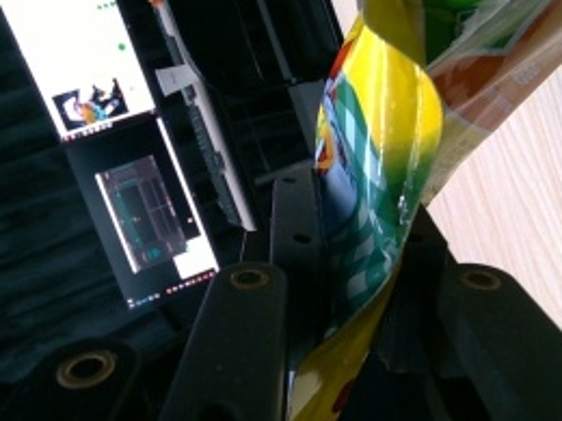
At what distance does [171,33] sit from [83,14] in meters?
0.513

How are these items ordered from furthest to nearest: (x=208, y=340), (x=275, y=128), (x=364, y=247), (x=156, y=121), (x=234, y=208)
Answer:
(x=275, y=128)
(x=156, y=121)
(x=234, y=208)
(x=364, y=247)
(x=208, y=340)

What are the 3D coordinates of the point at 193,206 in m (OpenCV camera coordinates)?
(-0.323, -0.016, 1.761)

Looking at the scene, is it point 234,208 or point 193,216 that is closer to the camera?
point 234,208

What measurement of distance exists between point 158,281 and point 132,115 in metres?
0.617

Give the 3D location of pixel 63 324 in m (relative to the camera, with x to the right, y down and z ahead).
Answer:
(-0.962, 0.509, 2.121)

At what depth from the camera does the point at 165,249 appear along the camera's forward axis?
5.809ft

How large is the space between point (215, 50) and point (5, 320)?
1632 millimetres

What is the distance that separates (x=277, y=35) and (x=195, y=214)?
728mm

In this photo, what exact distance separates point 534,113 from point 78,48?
5.391 feet

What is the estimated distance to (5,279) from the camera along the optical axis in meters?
2.085

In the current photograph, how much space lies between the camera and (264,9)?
1371 mm

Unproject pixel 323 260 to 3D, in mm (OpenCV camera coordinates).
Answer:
(8, 9, 88)

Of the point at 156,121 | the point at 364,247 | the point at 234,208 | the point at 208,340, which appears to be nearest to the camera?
the point at 208,340

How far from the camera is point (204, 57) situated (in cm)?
119.7

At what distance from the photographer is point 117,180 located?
68.04 inches

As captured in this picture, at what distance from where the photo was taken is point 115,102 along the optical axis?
167.4cm

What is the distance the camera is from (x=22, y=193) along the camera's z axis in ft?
6.779

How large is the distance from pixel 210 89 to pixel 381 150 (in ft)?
4.093

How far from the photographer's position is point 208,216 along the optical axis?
5.998 ft

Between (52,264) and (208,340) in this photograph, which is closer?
(208,340)

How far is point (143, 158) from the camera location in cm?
172.4

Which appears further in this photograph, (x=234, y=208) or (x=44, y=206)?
(x=44, y=206)
